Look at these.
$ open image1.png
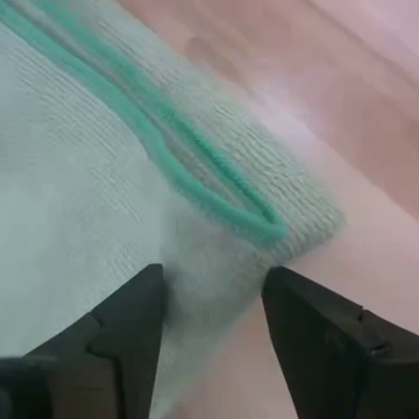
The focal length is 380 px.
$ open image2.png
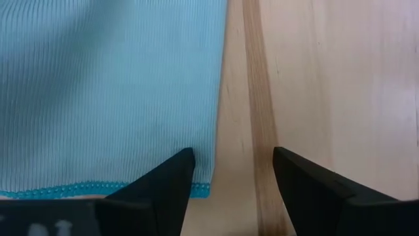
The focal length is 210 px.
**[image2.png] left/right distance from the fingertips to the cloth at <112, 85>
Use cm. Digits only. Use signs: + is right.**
-5.7

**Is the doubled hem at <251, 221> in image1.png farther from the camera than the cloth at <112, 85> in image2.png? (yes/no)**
yes

